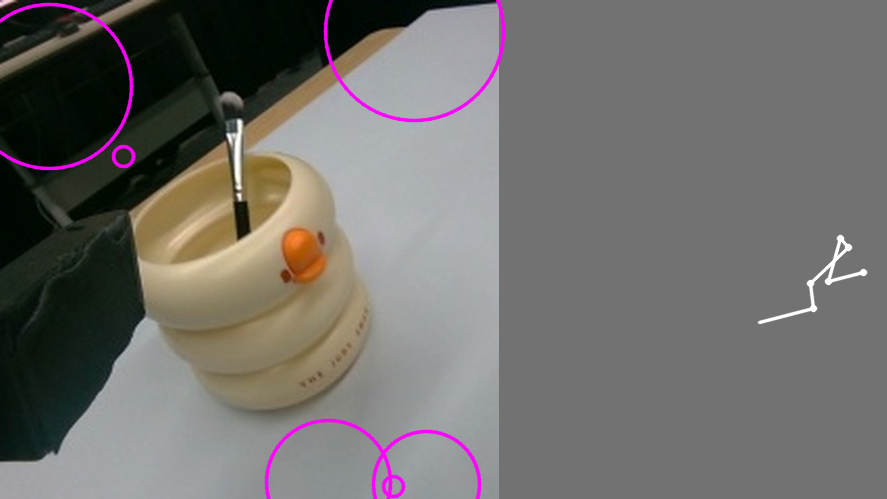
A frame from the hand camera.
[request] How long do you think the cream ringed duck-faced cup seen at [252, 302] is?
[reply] 13.0 cm
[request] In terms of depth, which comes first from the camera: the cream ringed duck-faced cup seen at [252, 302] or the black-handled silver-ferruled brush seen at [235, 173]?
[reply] the cream ringed duck-faced cup
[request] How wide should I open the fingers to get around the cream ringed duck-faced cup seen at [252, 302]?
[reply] 9.1 cm
